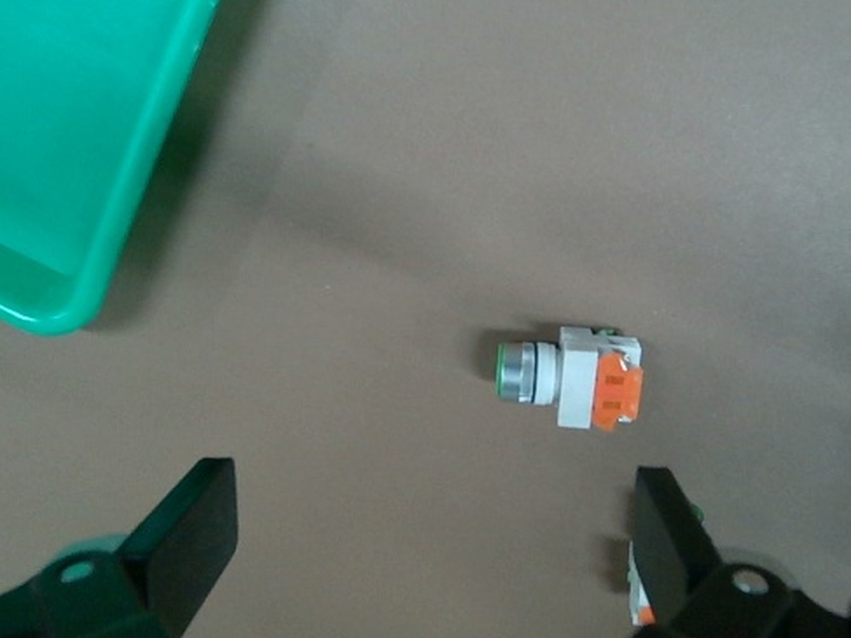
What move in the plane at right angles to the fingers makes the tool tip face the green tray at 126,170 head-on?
13.5 centimetres left, 8.4 centimetres up
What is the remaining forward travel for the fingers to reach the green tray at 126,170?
12.0 centimetres
